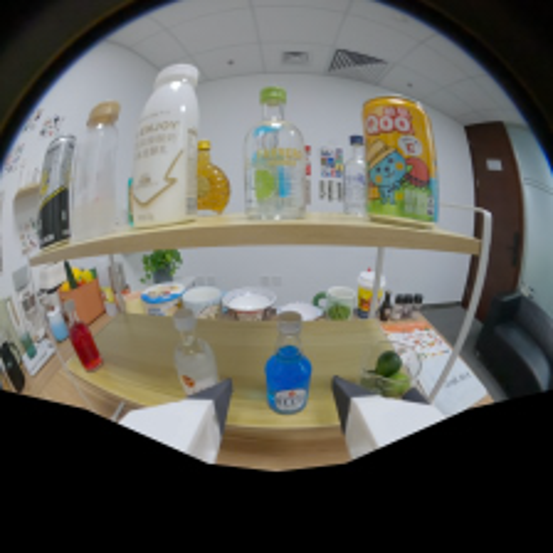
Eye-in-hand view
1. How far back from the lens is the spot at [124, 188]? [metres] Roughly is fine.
Its depth is about 1.13 m.
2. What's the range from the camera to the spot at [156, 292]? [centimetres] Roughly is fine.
It's about 59 cm away.
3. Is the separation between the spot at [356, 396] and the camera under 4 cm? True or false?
false
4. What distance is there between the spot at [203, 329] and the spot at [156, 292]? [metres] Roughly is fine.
0.37 m
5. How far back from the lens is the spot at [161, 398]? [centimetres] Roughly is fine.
The camera is 18 cm from the spot at [161, 398].
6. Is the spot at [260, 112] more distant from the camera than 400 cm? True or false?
false
